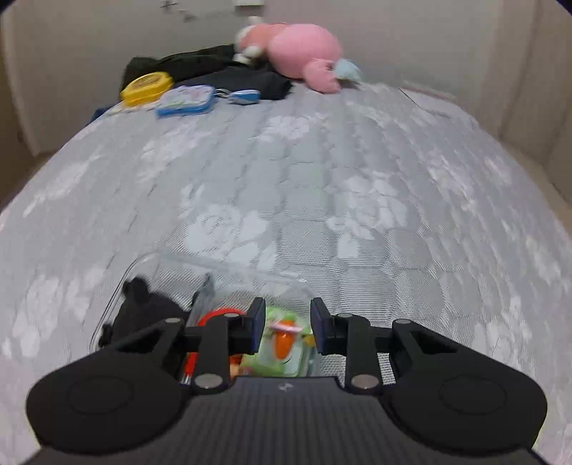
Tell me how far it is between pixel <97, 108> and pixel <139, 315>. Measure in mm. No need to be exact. 1650 millimetres
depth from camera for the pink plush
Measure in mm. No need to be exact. 717 millimetres
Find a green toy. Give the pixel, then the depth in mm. <282, 336>, 208 millimetres
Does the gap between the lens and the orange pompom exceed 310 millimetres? No orange pompom in this image
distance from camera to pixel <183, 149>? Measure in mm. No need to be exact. 477 millimetres
